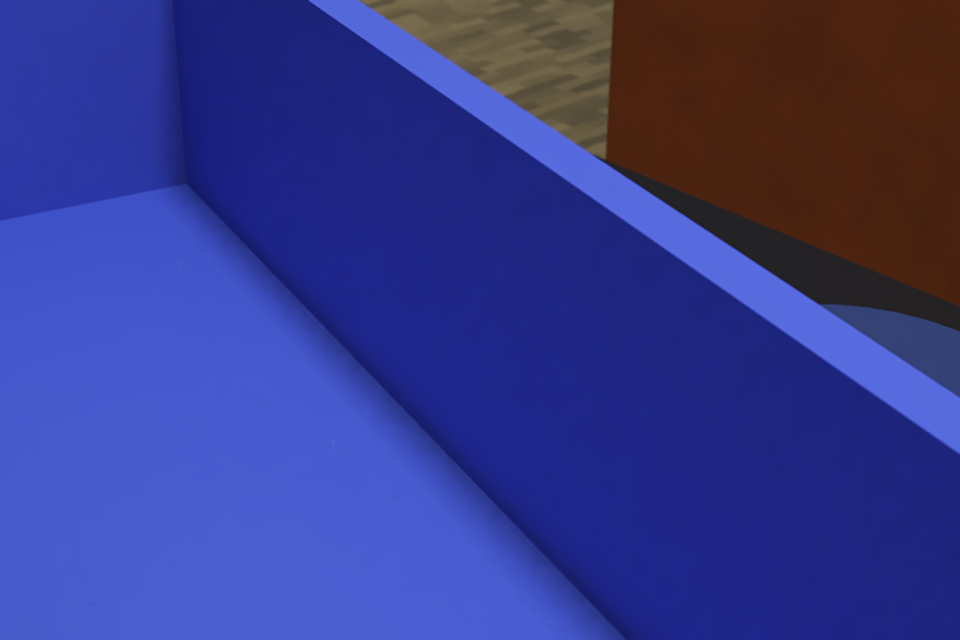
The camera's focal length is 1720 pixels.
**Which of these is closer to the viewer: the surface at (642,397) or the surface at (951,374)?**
The surface at (642,397).

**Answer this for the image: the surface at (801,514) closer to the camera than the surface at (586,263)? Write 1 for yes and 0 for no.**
1

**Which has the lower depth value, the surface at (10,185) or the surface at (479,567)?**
The surface at (479,567).

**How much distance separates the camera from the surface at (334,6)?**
~13.1 in.

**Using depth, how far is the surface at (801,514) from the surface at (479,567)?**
~3.2 in.

